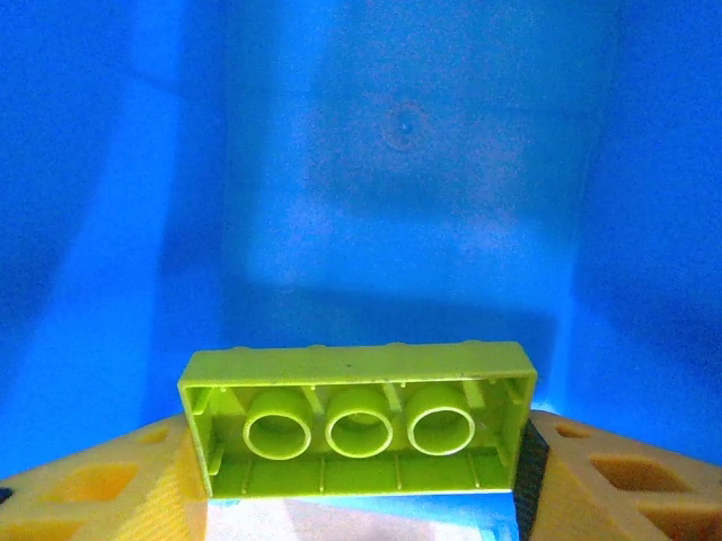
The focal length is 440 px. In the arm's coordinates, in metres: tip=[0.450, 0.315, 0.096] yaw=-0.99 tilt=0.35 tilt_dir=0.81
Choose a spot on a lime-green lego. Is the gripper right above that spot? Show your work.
Lime-green lego: pixel (355, 420)
Where the gripper would land: (362, 438)
Gap right in the image ≈ -0.002 m
Gap up in the image ≈ 0.005 m
Image right, in the arm's axes = (cos(yaw), sin(yaw)) = (cos(-0.99), sin(-0.99)) = (0.549, -0.836)
Image up, in the arm's axes = (-sin(yaw), cos(yaw)) = (0.836, 0.549)
Move = gap right × image right + gap up × image up = -0.002 × (0.549, -0.836) + 0.005 × (0.836, 0.549) = (0.003, 0.004) m
New position = tip + move = (0.450, 0.315) + (0.003, 0.004) = (0.453, 0.319) m
Distance to move = √(0.003² + 0.004²) = 0.005 m
Lined up (within 0.02 m)? 0.005 < 0.02, so yes
